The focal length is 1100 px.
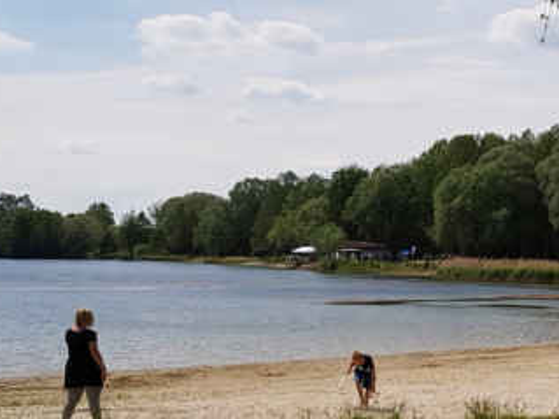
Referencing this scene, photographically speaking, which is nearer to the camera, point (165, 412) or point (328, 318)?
point (165, 412)

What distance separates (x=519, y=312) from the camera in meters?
47.9

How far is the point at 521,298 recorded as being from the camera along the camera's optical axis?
61.0 m

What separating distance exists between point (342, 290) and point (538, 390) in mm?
58348

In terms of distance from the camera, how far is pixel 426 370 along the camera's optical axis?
2399 cm

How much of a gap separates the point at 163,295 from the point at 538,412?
56261 millimetres

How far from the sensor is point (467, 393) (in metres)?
18.7

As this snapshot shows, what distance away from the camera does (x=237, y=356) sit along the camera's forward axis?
101ft

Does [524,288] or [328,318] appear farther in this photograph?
[524,288]

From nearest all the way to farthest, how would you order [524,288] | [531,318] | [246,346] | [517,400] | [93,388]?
[93,388], [517,400], [246,346], [531,318], [524,288]

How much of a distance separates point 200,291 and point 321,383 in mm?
53423

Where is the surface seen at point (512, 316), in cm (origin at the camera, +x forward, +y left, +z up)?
(4549, -974, -450)

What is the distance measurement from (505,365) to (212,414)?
9556 mm

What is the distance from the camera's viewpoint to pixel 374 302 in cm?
5841

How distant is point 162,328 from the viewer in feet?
134

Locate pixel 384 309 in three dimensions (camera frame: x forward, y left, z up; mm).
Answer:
(52191, -4986, -4738)

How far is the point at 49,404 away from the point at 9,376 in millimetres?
6522

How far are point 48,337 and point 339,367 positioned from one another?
14.8 metres

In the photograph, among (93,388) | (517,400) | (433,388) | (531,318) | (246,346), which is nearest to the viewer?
(93,388)

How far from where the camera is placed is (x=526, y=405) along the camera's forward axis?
52.3ft

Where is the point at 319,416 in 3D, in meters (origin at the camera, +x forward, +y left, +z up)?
(15.52, -0.57, -2.89)

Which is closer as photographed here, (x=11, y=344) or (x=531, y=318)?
(x=11, y=344)

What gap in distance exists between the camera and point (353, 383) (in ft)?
70.7
